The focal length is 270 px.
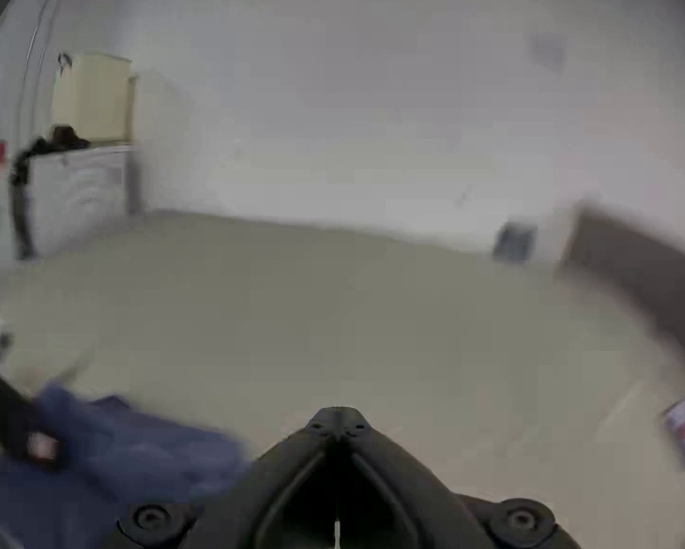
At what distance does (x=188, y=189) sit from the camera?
106.4 cm

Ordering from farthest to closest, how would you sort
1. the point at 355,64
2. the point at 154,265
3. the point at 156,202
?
the point at 156,202, the point at 355,64, the point at 154,265

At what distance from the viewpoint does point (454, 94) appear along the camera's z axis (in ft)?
2.779

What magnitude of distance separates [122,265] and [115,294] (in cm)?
14.0

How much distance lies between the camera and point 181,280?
0.496m

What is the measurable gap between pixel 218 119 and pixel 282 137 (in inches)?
12.80

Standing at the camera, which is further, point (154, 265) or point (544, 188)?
point (544, 188)

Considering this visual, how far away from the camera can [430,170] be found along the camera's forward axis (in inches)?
37.36

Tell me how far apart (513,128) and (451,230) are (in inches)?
20.73

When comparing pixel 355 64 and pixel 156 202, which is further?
pixel 156 202

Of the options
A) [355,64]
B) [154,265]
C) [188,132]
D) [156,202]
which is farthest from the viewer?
[156,202]

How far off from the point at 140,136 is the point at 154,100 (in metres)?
0.194

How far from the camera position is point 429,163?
941 mm

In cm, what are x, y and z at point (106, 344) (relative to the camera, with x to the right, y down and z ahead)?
(-32.9, 9.1, 27.1)

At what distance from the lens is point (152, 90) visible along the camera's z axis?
3.021ft

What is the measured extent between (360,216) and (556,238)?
0.893 metres

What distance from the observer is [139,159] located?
101.8 centimetres

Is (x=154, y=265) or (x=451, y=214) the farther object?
(x=451, y=214)

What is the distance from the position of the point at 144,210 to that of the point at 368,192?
1042 mm

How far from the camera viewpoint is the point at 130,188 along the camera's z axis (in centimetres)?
105.4

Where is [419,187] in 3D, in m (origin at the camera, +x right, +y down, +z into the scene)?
(0.293, -0.336, 0.974)

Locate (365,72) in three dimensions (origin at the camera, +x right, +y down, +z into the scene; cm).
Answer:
(8.9, -78.3, 85.8)

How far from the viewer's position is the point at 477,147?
0.900 meters
